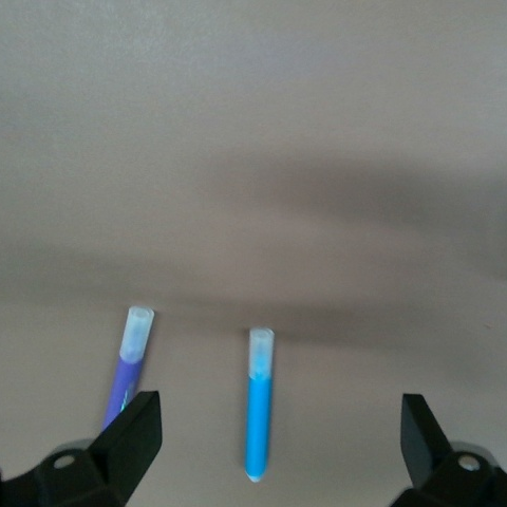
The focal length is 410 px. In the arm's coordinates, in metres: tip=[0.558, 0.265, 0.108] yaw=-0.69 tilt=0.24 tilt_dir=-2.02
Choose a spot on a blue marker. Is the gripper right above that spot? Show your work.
Blue marker: pixel (259, 407)
Where the gripper would land: (284, 288)
Gap right in the image ≈ -0.021 m
Gap up in the image ≈ -0.089 m
Image right, in the arm's axes = (cos(yaw), sin(yaw)) = (cos(-0.69), sin(-0.69)) = (0.771, -0.637)
Image up, in the arm's axes = (-sin(yaw), cos(yaw)) = (0.637, 0.771)
Move = gap right × image right + gap up × image up = -0.021 × (0.771, -0.637) + (-0.089) × (0.637, 0.771) = (-0.073, -0.055) m
Goal = tip + move = (0.558, 0.265) + (-0.073, -0.055) = (0.485, 0.210) m
Distance to move = √((-0.073)² + (-0.055)²) = 0.091 m
Lined up (within 0.02 m)? 0.091 ≥ 0.02, so no
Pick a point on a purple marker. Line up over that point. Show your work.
Purple marker: pixel (130, 363)
Where the gripper would land: (284, 288)
Gap right in the image ≈ -0.103 m
Gap up in the image ≈ -0.046 m
Image right, in the arm's axes = (cos(yaw), sin(yaw)) = (cos(-0.69), sin(-0.69)) = (0.771, -0.637)
Image up, in the arm's axes = (-sin(yaw), cos(yaw)) = (0.637, 0.771)
Move = gap right × image right + gap up × image up = -0.103 × (0.771, -0.637) + (-0.046) × (0.637, 0.771) = (-0.109, 0.030) m
Goal = tip + move = (0.558, 0.265) + (-0.109, 0.030) = (0.449, 0.295) m
Distance to move = √((-0.109)² + 0.030²) = 0.113 m
Already lined up (within 0.02 m)? 0.113 ≥ 0.02, so no
